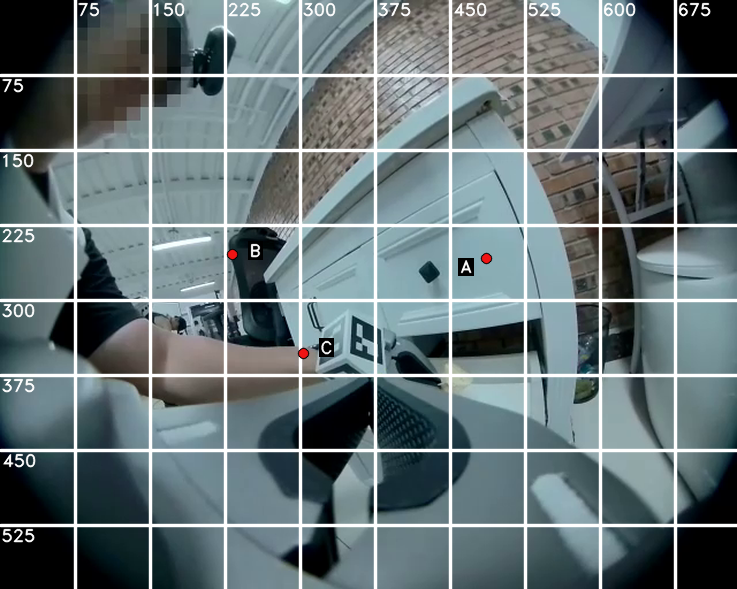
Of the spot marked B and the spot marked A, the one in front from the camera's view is the spot marked A.
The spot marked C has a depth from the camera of 24 centimetres.
